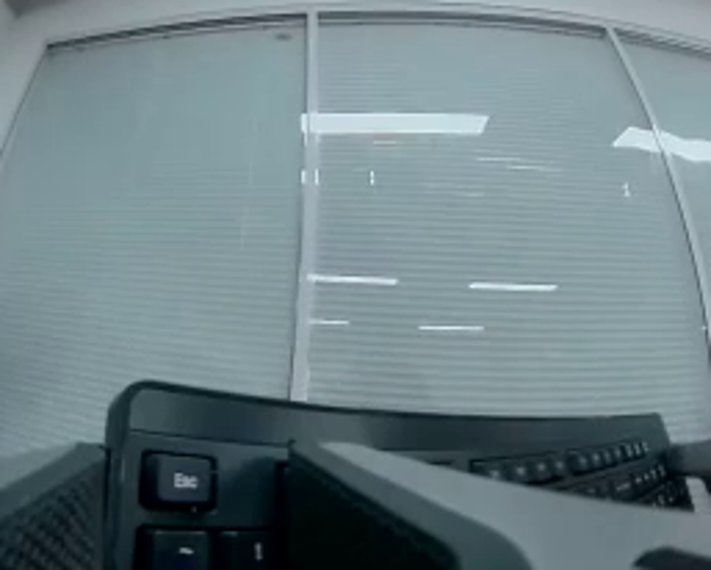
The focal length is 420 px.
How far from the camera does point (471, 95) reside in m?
1.18

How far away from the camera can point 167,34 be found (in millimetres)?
1174

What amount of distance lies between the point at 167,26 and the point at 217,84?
1.148 feet

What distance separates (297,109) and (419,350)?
720mm

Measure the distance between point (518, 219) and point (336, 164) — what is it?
0.48 metres

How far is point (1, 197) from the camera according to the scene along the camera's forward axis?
0.98 metres

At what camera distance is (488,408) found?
0.97 metres

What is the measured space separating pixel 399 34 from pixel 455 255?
0.72 m

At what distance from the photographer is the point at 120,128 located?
3.509 ft

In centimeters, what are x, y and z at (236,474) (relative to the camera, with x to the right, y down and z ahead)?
(-2.7, 4.7, 9.6)

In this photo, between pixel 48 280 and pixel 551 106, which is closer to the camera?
pixel 48 280

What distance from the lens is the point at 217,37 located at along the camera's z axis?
1179 millimetres

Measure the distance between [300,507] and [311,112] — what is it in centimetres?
116.6

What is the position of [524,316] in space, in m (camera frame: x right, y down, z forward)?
(0.400, 0.076, 1.035)

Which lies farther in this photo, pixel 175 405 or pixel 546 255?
pixel 546 255

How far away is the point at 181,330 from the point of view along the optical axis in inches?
37.38

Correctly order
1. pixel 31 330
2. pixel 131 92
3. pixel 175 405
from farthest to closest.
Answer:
pixel 131 92 > pixel 31 330 > pixel 175 405

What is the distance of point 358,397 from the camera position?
95.7 centimetres

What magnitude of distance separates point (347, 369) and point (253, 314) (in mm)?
253

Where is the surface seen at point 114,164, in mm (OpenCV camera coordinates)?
(-683, -356, 1040)

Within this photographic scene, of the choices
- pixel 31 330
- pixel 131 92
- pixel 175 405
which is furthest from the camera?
pixel 131 92

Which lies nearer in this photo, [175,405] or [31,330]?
[175,405]

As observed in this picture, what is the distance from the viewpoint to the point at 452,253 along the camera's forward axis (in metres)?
1.06
